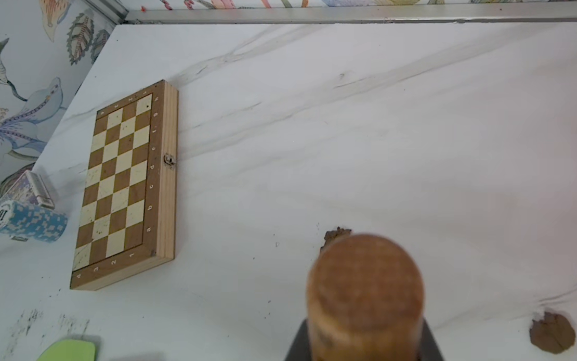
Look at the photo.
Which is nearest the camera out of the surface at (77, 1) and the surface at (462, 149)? The surface at (462, 149).
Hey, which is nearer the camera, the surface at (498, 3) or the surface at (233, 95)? The surface at (498, 3).
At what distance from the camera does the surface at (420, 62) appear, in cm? 37.4 cm.
